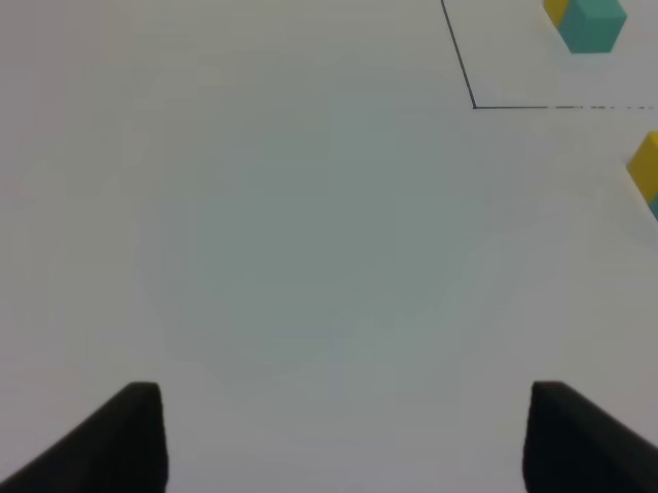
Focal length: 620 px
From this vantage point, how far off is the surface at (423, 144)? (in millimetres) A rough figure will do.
438mm

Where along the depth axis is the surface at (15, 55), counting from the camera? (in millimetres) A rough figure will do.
472mm

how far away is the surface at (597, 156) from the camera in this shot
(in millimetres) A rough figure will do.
439mm

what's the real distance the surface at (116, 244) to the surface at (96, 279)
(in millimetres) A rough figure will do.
26mm

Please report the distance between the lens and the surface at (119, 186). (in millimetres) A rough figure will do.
397mm

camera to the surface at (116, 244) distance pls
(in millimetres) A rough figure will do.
368mm

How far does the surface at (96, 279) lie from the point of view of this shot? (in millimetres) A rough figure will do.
352mm

